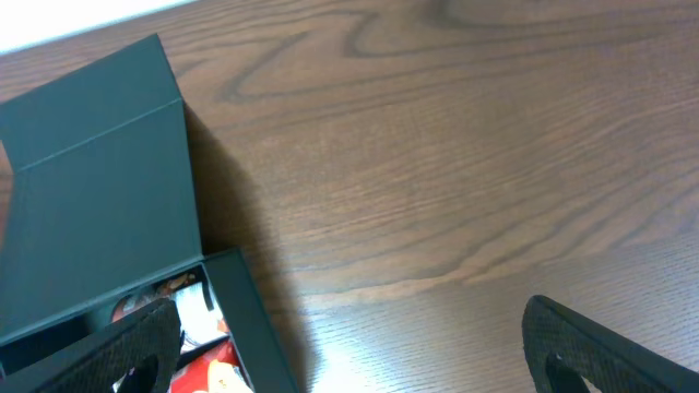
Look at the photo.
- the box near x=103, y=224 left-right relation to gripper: Left.
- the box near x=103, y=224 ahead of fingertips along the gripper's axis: 21.2 centimeters.
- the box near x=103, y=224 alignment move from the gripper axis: Left: 22.7 centimeters, down: 9.0 centimeters.
